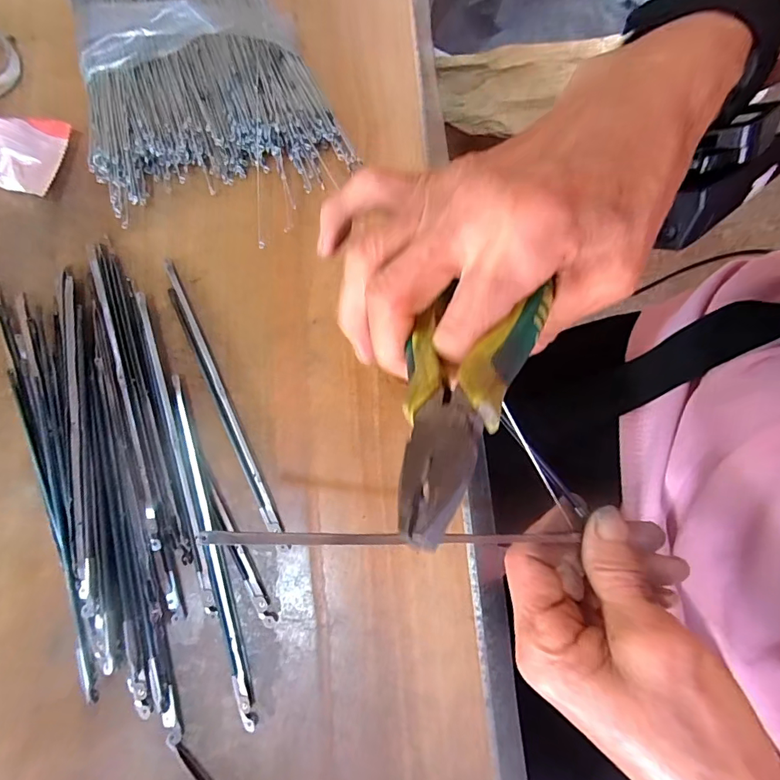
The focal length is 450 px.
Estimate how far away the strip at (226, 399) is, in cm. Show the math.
Edge pixels: (165, 262), (277, 531)
Actual size ≈ 17.0 cm
Size in the image = sqrt((277 - 165)^2 + (531 - 262)^2) = 291 px
Distance from the camera = focal length * actual size / size in the image = 450 * 17.0 / 291 = 26.3 cm
